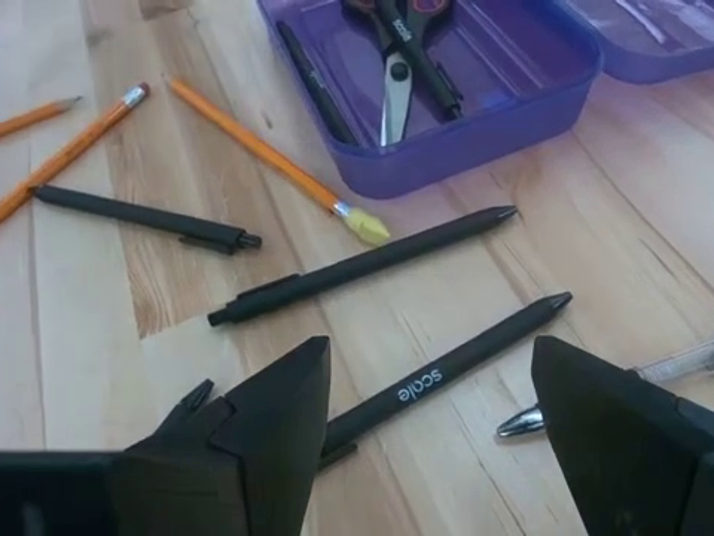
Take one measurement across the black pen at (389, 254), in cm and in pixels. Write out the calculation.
Actual span ≈ 14.5 cm
Edge pixels: (209, 318), (517, 210)
Apparent span = √((517 − 209)² + (318 − 210)²) = 326 px
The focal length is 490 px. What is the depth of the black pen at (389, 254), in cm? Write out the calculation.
Distance from the camera = focal length × actual span ÷ apparent span = 490 × 14.5 ÷ 326 = 21.8 cm
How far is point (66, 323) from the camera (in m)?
0.221
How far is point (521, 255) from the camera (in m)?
0.215
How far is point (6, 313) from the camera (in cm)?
22.7
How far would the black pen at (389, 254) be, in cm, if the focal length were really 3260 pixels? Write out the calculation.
Distance from the camera = focal length × actual span ÷ apparent span = 3260 × 14.5 ÷ 326 = 145.0 cm
